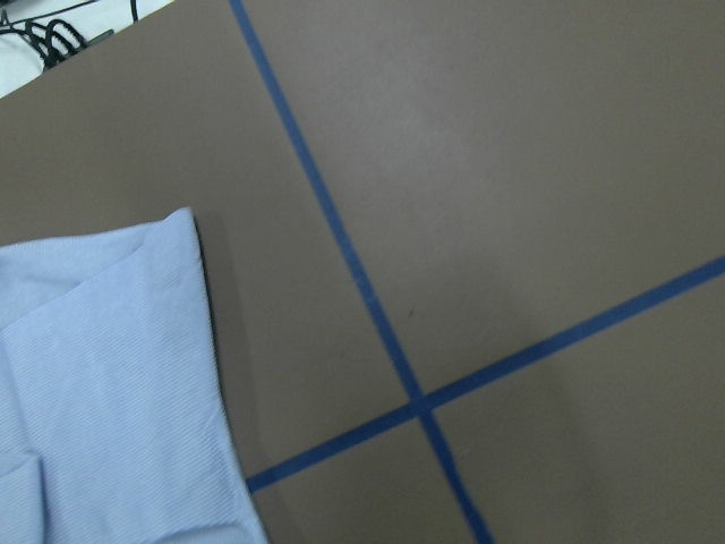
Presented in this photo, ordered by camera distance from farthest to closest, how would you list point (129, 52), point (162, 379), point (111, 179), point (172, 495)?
point (129, 52) > point (111, 179) > point (162, 379) > point (172, 495)

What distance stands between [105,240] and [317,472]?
24.4 centimetres

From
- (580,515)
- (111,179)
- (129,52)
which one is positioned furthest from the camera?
(129,52)

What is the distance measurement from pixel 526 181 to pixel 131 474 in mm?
336

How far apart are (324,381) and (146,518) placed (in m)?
0.148

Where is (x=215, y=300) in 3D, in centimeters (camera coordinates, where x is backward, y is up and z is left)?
(-38.3, -2.2, 10.8)

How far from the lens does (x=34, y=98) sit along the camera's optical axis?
1.525 feet

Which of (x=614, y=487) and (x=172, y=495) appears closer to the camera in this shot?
(x=614, y=487)

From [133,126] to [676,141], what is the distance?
16.15 inches

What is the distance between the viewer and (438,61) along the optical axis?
15.49 inches

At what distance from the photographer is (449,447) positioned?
12.87 inches

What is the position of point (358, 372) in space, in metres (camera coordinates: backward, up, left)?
(-0.349, -0.068, 0.004)

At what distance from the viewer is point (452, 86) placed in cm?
38.6

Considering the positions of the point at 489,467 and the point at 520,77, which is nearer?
the point at 489,467

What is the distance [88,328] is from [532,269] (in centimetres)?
32.6

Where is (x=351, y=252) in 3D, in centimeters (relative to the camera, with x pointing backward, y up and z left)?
(-37.1, 1.3, 0.9)

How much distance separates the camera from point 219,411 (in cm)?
34.7

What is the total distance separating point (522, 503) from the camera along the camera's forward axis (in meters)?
0.311

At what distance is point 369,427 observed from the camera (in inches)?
13.36

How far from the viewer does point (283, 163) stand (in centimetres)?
39.9

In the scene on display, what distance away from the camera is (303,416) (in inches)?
13.75

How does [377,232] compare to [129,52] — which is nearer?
[377,232]

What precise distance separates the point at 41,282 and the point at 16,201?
82 millimetres
